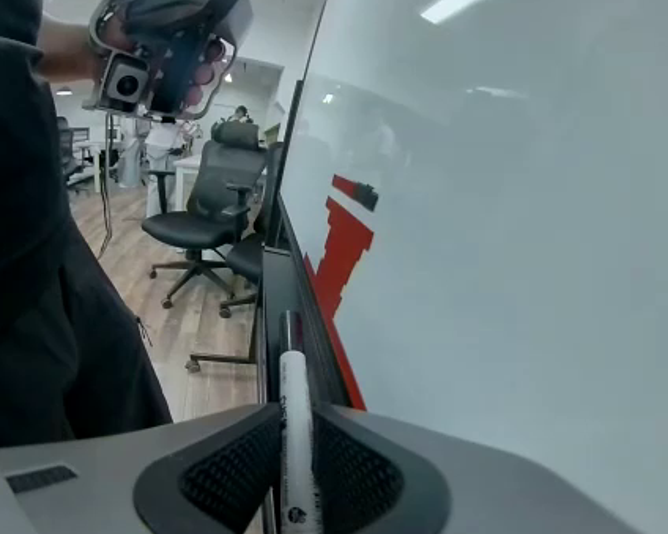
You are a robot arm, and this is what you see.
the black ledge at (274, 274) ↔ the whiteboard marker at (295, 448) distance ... 195 millimeters
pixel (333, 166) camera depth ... 237 millimeters
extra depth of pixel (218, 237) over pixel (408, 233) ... 1083 millimeters
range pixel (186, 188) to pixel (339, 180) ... 1799 millimeters
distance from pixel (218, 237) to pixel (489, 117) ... 1315 millimeters
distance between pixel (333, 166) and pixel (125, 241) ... 2372 millimeters
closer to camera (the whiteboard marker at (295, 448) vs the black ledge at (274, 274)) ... the whiteboard marker
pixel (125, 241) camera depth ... 1693 millimeters
